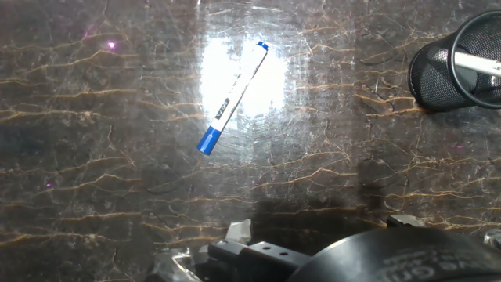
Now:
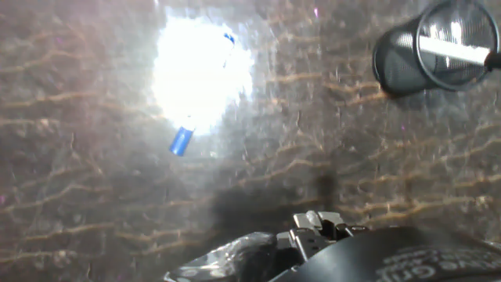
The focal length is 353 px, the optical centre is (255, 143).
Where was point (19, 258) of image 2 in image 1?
[54, 237]
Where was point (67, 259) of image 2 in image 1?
[96, 242]
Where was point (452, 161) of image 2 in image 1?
[489, 183]
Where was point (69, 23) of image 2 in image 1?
[117, 25]
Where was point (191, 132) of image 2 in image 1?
[219, 133]
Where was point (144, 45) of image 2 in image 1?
[182, 47]
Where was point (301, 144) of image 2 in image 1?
[328, 152]
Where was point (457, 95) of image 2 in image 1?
[499, 115]
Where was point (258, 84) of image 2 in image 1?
[288, 91]
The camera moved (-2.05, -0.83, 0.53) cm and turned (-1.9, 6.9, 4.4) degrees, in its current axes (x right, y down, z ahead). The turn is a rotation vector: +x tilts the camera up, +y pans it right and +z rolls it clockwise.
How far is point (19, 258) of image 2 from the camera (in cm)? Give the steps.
In image 1: (54, 237)
Lens distortion: small
Corrected for the turn = (54, 237) rotated by (1.9, -6.9, -4.4) degrees = (4, 249)
Parallax in x = 4 − 19 = -15 px
Pixels from centre = 4 − 255 = -251 px
Depth = (focal length × move right − pixels from centre × move ahead) / parallax = (353 × (-2.05) − (-251) × 0.53) / (-15) = (-723.65 − (-133.03)) / (-15) = -590.62 / (-15) = 39.4 cm
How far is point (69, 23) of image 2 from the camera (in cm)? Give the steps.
In image 1: (117, 25)
Lens distortion: small
Corrected for the turn = (117, 25) rotated by (1.9, -6.9, -4.4) degrees = (53, 18)
Parallax in x = 53 − 69 = -16 px
Pixels from centre = 53 − 255 = -202 px
Depth = (focal length × move right − pixels from centre × move ahead) / parallax = (353 × (-2.05) − (-202) × 0.53) / (-16) = (-723.65 − (-107.06)) / (-16) = -616.59 / (-16) = 38.5 cm
